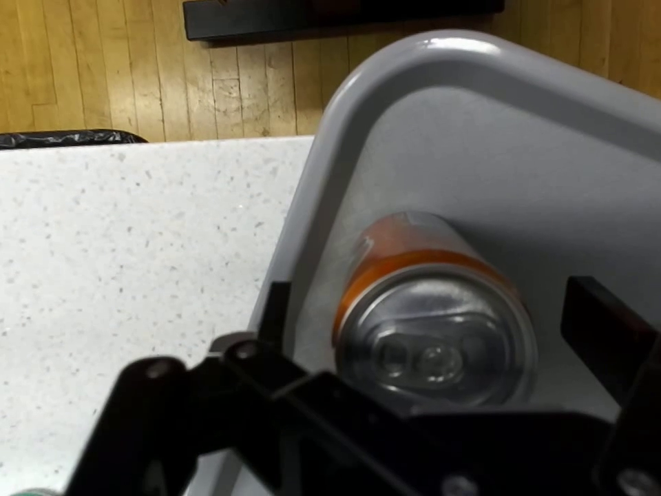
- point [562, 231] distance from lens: 9.0 in.
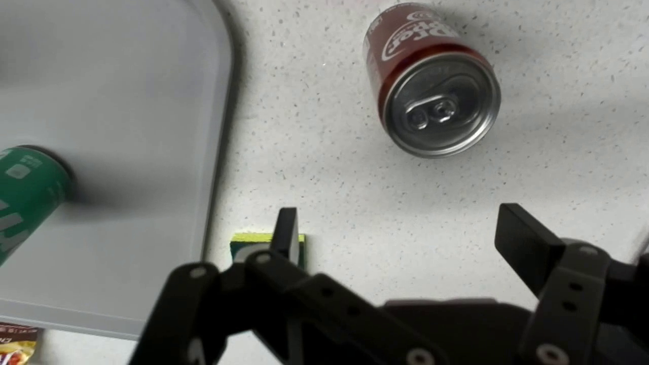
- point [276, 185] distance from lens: 12.9 in.
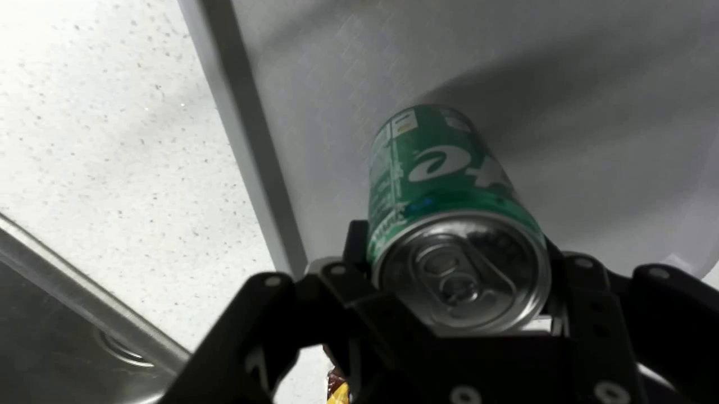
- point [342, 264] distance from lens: 4.9 in.
